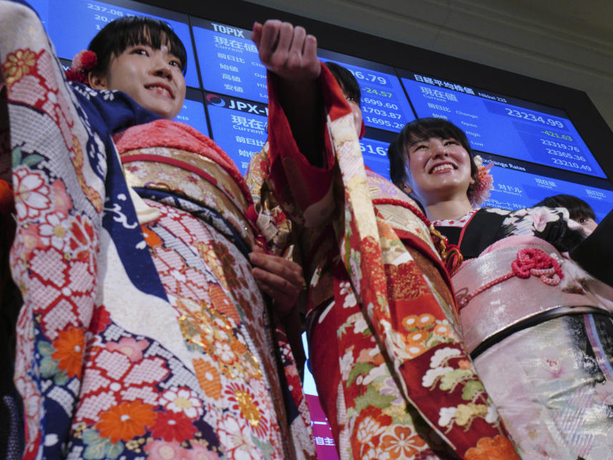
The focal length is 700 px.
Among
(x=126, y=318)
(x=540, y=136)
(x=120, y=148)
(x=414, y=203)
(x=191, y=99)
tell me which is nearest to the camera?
(x=126, y=318)

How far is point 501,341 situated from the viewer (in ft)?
3.85

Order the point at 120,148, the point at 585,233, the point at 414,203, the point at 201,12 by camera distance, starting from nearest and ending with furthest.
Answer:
the point at 120,148 → the point at 414,203 → the point at 585,233 → the point at 201,12

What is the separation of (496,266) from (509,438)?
0.45 metres

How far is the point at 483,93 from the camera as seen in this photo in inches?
138

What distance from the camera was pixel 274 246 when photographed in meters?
1.16

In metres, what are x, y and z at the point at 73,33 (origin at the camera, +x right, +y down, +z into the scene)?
(-0.81, -0.69, 2.42)

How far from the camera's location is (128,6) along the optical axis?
2722 mm

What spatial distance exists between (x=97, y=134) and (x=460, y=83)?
2.83 metres

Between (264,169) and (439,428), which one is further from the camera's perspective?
(264,169)

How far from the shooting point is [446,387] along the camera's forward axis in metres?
0.88

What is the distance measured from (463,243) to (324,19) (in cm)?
229

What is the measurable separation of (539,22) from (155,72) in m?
3.23

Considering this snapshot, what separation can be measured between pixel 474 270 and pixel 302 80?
0.50 meters

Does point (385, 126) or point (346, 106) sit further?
point (385, 126)

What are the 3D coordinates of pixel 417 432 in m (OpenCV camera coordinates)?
(0.14, 0.26, 0.89)

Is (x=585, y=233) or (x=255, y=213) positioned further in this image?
(x=585, y=233)

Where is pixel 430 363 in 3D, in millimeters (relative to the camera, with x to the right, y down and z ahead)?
(160, 173, 908)

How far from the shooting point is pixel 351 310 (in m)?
1.03

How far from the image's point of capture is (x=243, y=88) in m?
2.71

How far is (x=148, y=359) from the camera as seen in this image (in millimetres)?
726

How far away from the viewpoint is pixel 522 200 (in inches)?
119

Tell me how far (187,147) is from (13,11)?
34 cm
